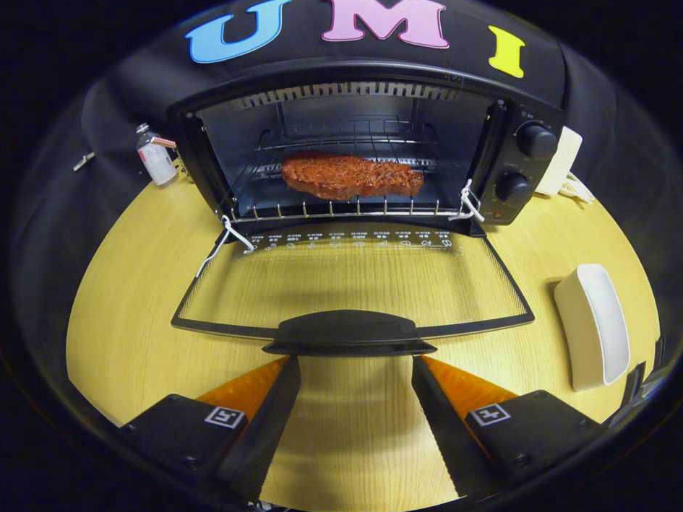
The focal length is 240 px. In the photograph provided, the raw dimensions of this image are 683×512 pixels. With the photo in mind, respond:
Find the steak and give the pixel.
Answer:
[352,175]

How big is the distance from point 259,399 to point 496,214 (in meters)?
0.267

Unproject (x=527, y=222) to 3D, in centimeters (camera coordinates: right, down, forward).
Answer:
(26.2, -5.9, 25.5)

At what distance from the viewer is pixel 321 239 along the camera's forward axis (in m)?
0.253

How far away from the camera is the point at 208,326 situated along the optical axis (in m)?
0.190

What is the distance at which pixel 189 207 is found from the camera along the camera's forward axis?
320mm

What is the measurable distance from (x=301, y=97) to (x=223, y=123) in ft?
0.279

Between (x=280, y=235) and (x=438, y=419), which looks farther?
(x=280, y=235)

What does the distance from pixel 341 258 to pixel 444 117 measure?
0.223 metres

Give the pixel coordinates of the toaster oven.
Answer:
[361, 147]

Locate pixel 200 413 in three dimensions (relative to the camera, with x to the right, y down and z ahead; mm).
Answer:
(-59, 71, 61)

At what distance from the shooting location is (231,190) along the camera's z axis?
8.82 inches

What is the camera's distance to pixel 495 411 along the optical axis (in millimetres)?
56

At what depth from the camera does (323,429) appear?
13.2 cm

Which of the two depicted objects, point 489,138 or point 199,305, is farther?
point 199,305

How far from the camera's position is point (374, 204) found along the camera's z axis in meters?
0.236

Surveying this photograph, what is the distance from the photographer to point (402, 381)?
0.153m

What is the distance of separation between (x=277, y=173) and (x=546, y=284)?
0.364m

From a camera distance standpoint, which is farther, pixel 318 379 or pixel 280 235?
pixel 280 235
